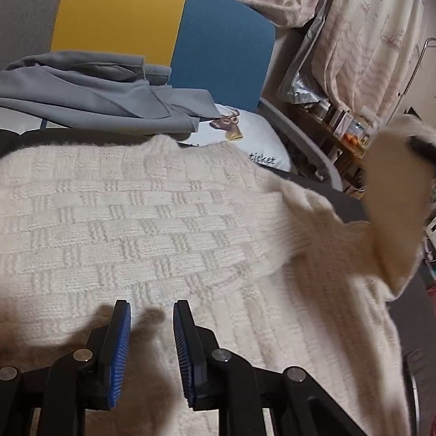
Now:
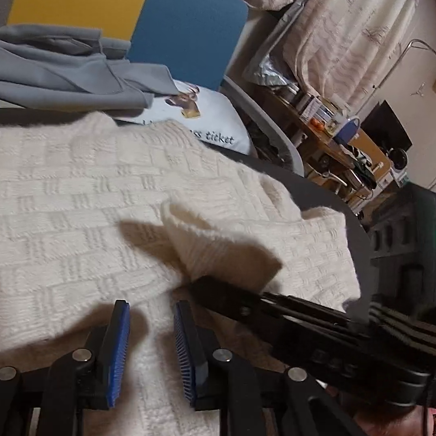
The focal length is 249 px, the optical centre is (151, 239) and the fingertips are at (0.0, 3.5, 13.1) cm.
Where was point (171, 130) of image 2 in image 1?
[226, 151]
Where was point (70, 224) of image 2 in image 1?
[158, 229]
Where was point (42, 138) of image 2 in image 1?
[118, 157]
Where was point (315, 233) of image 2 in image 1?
[356, 243]
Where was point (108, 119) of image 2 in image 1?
[172, 141]
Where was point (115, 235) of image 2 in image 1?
[195, 240]
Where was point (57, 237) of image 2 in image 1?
[148, 240]
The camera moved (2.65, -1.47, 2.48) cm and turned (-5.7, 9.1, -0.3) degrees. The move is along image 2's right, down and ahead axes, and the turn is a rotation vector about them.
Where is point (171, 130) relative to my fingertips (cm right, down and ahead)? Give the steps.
Match in image 1: (226, 151)
Lens distortion: too large to triangulate
Depth by eye ≈ 25.8 cm
Right of the camera ≈ 2.2 cm
Down from the camera ≈ -12.2 cm
From the fingertips = (right, down, depth) − fingertips = (2.2, -12.2, 25.8) − (0.0, 3.5, 13.1) = (2.2, -15.7, 12.7) cm
Between the fingers? no
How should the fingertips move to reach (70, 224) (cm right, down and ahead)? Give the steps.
Match in image 1: (158, 229)
Lens distortion: small
Corrected for the turn = (158, 229) rotated by (5.7, -9.1, 0.3) degrees = (118, 204)
Disparity in x = 118 − 70 = 48 px
Pixels from centre = 118 − 151 = -33 px
Depth = (focal length × move right − pixels from centre × move ahead) ÷ disparity = (249 × 2.65 − (-33) × 2.48) ÷ 48 = (659.85 − (-81.84)) ÷ 48 = 741.69 ÷ 48 = 15.5 cm
Right of the camera ≈ -5.2 cm
Down from the camera ≈ -1.0 cm
From the fingertips = (right, down, depth) − fingertips = (-5.2, -1.0, 15.5) − (0.0, 3.5, 13.1) = (-5.2, -4.5, 2.4) cm
Between the fingers? no
